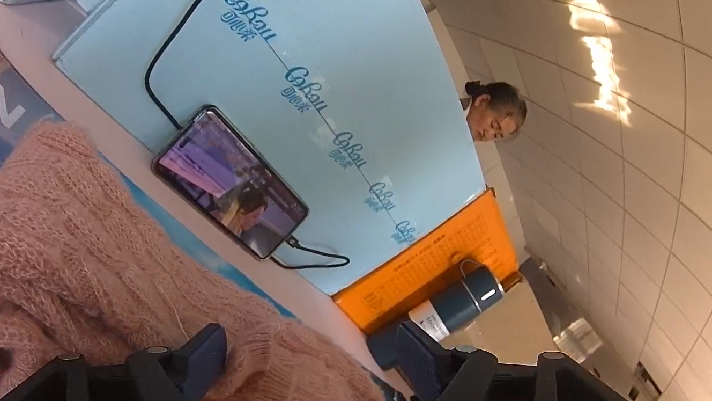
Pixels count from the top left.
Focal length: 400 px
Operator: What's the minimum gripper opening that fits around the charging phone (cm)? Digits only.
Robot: 7.3
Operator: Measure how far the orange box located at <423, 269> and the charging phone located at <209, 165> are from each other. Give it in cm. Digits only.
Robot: 37.9
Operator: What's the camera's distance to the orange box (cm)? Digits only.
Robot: 58.9
